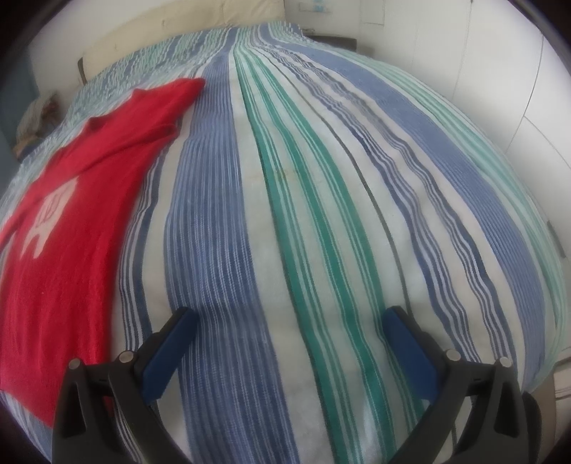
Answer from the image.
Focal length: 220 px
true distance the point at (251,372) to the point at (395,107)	26 cm
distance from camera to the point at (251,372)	8 cm
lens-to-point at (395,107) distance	18 cm
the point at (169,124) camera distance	18 cm
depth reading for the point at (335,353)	8 cm
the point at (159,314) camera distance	9 cm
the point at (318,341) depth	9 cm
